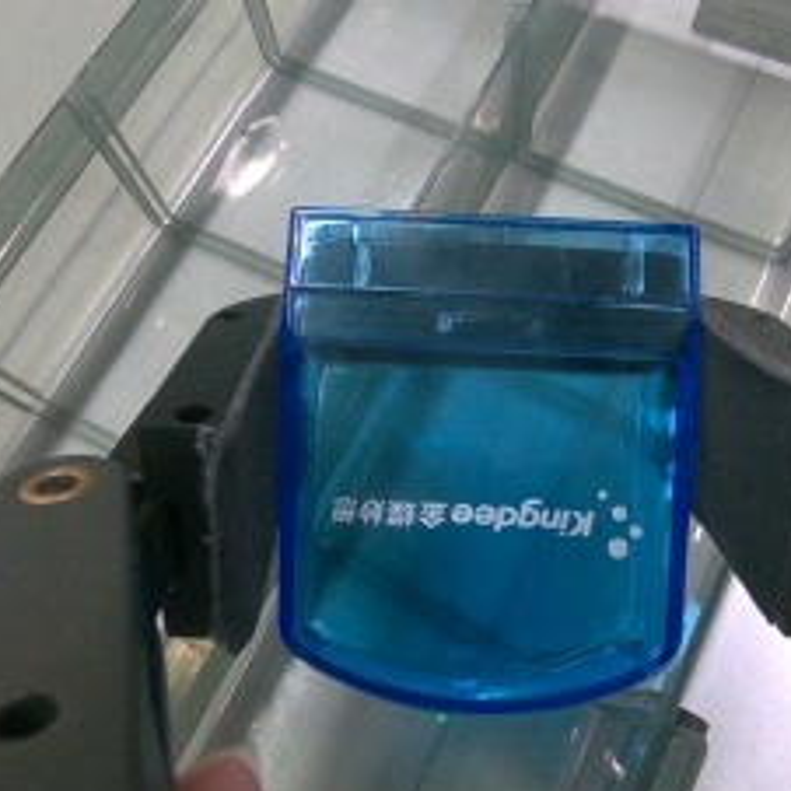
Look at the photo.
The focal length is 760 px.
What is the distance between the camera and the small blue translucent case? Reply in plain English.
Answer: 8.5 cm or so.
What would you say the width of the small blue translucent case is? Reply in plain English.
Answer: Best guess: 4.6 cm.
